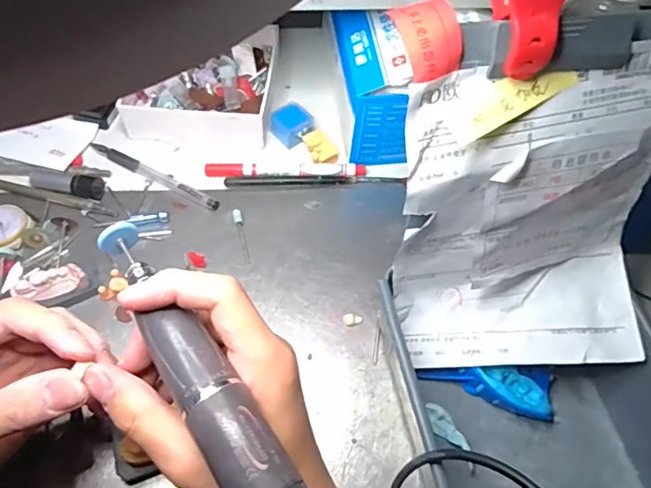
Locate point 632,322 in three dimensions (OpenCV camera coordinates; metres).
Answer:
(0.185, 0.048, 0.321)

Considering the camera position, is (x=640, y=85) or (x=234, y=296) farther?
(x=640, y=85)

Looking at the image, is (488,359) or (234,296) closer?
(234,296)

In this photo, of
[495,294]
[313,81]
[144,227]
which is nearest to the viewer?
[495,294]

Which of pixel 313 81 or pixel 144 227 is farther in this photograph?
pixel 313 81

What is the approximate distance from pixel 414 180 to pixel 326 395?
16.3 centimetres

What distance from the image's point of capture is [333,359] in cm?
35.9

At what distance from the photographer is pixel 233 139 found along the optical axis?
444mm

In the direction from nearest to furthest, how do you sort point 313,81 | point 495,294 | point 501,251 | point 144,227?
point 501,251 < point 495,294 < point 144,227 < point 313,81

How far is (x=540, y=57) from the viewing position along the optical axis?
239mm

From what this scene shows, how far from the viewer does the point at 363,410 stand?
34.2cm

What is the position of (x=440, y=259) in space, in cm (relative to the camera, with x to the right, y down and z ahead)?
(7.2, 1.0, 33.0)

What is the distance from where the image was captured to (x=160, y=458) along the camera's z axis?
202mm

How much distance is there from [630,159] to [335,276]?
20.1cm

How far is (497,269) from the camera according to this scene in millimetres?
320

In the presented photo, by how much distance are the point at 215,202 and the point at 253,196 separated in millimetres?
32

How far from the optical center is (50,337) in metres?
0.211

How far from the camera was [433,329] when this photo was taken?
349 mm

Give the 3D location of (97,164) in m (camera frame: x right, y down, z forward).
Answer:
(-0.202, -0.070, 0.446)

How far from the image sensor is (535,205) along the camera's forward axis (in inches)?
11.33

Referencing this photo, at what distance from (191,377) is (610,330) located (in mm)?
258

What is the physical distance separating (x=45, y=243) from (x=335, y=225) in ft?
0.749

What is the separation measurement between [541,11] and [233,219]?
0.860 feet
